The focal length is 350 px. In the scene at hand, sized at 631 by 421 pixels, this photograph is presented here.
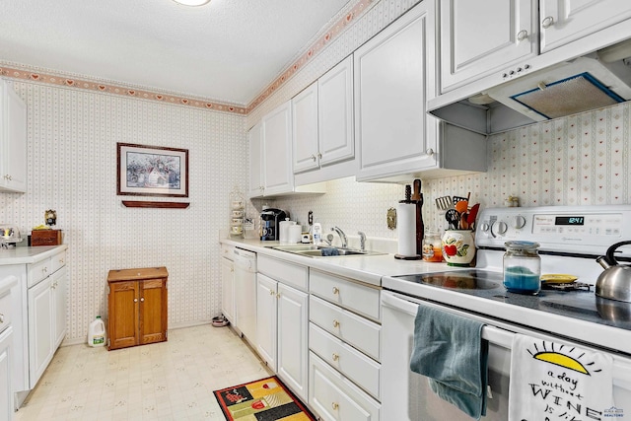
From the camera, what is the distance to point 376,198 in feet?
7.70

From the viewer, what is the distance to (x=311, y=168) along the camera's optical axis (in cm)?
247

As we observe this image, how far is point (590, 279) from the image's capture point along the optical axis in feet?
3.84

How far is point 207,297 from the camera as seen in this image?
366cm

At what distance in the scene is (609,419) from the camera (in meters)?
0.69

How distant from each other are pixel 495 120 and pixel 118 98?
3.24 m

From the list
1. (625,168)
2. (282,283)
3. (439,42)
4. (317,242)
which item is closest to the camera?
(625,168)

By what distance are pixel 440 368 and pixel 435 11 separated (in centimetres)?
137

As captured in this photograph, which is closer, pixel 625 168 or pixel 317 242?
pixel 625 168

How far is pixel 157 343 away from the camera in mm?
3066

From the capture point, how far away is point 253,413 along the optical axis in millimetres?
1980

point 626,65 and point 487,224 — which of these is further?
point 487,224

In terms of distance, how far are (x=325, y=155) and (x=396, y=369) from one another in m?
1.41

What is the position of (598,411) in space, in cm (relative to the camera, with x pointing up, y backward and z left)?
(-40, -70, -57)

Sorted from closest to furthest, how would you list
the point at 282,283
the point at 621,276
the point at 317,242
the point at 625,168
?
1. the point at 621,276
2. the point at 625,168
3. the point at 282,283
4. the point at 317,242

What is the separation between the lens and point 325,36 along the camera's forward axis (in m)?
2.40

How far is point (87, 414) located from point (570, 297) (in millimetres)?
2451

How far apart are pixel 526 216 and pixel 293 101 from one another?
190 cm

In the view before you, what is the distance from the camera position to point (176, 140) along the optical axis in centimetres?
354

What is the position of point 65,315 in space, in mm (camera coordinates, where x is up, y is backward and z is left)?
(-911, -3004, 2159)

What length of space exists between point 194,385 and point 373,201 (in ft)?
5.65

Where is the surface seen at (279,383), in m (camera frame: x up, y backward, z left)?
(-1.16, -2.34, 0.24)

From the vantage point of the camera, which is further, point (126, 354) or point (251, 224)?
point (251, 224)
